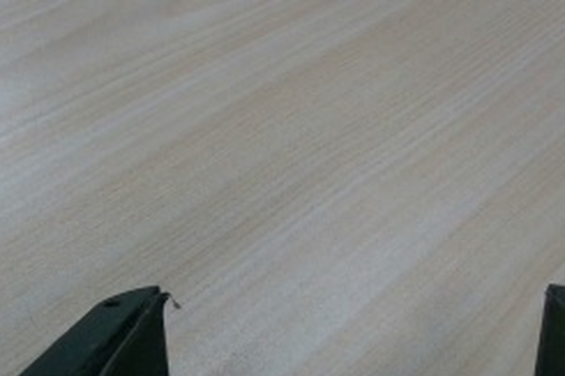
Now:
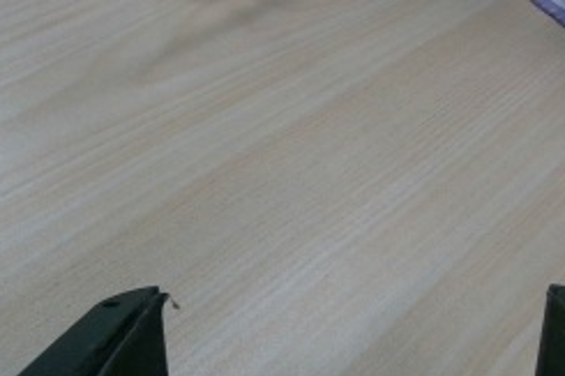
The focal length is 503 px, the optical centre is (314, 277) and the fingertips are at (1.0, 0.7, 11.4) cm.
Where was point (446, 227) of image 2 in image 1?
[487, 154]
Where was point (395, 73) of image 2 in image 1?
[431, 3]
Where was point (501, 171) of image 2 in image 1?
[546, 100]
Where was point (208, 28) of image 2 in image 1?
out of view
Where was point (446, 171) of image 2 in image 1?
[486, 100]
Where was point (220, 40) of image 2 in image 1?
out of view
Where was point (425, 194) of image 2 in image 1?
[464, 122]
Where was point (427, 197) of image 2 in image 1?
[467, 125]
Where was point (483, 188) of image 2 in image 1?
[526, 116]
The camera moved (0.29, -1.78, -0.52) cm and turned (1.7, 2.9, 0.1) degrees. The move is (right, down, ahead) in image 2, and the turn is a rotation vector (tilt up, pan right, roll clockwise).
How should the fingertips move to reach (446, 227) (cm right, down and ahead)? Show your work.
Same point in image 1: (487, 154)
Lens distortion: small
With the camera's turn undone = (487, 154) rotated by (-1.7, -2.9, -0.1) degrees = (458, 171)
Disparity in y = 171 − 227 = -56 px
Pixels from centre = 171 − 277 = -106 px
Depth = (focal length × move down − pixels from centre × move ahead) / disparity = (503 × (-1.78) − (-106) × (-0.52)) / (-56) = (-895.34 − 55.12) / (-56) = -950.46 / (-56) = 17.0 cm
Right of the camera = (x − centre x) × depth / focal length = (446 − 314) × 17.0 / 503 = 4.5 cm
Down from the camera = (y − centre y) × depth / focal length = (227 − 277) × 17.0 / 503 = -1.7 cm
From the fingertips = (right, down, depth) − fingertips = (4.5, -1.7, 17.0) − (1.0, 0.7, 11.4) = (3.5, -2.4, 5.6) cm
Between the fingers? no
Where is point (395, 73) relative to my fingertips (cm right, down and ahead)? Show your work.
Same point in image 1: (431, 3)
Lens distortion: small
With the camera's turn undone = (431, 3) rotated by (-1.7, -2.9, -0.1) degrees = (402, 25)
Disparity in y = 25 − 73 = -48 px
Pixels from centre = 25 − 277 = -252 px
Depth = (focal length × move down − pixels from centre × move ahead) / disparity = (503 × (-1.78) − (-252) × (-0.52)) / (-48) = (-895.34 − 131.04) / (-48) = -1026.38 / (-48) = 21.4 cm
Right of the camera = (x − centre x) × depth / focal length = (395 − 314) × 21.4 / 503 = 3.4 cm
Down from the camera = (y − centre y) × depth / focal length = (73 − 277) × 21.4 / 503 = -8.7 cm
From the fingertips = (right, down, depth) − fingertips = (3.4, -8.7, 21.4) − (1.0, 0.7, 11.4) = (2.4, -9.4, 10.0) cm
Between the fingers? no
